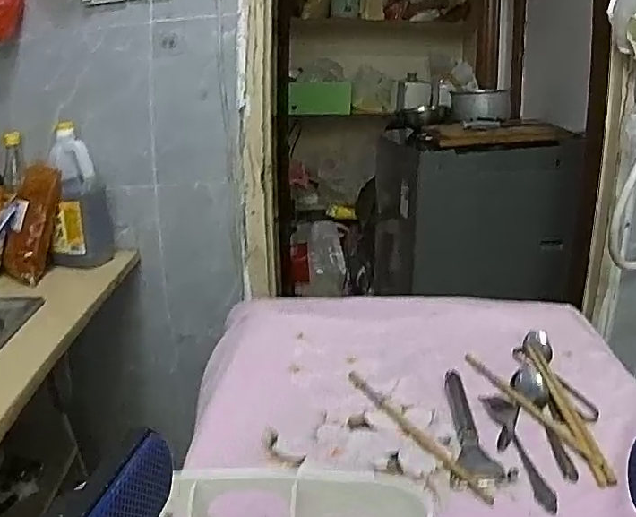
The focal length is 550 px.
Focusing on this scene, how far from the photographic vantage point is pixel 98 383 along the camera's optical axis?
43.07 inches

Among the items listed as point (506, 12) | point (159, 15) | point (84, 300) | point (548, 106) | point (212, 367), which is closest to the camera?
point (212, 367)

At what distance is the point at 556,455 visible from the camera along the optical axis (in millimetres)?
446

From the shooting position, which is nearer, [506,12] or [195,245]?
[195,245]

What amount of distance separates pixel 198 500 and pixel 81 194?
2.397 ft

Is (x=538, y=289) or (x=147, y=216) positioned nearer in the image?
(x=147, y=216)

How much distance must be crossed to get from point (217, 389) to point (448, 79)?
5.974 ft

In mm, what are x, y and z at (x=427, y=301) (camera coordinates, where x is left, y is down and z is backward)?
(-150, 59, -748)

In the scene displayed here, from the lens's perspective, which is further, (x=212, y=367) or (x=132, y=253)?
(x=132, y=253)

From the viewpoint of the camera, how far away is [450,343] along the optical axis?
0.659 meters

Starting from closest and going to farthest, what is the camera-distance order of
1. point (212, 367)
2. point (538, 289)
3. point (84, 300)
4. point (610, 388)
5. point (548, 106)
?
point (610, 388)
point (212, 367)
point (84, 300)
point (538, 289)
point (548, 106)

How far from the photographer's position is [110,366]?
108.2 cm

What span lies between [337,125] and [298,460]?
192.8 centimetres

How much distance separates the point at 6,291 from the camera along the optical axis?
0.832 meters

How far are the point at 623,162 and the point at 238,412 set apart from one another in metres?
0.854

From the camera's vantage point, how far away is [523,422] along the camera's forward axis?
0.502 m

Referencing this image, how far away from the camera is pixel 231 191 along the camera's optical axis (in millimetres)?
983

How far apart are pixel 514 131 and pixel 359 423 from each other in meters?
1.114

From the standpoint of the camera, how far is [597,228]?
1039mm

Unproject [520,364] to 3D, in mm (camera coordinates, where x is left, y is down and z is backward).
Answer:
(-235, 124, -606)

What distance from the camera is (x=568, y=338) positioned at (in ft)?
2.155

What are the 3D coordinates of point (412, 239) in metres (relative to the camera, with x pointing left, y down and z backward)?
(-0.242, -0.049, -1.407)

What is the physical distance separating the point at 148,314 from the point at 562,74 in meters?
1.373
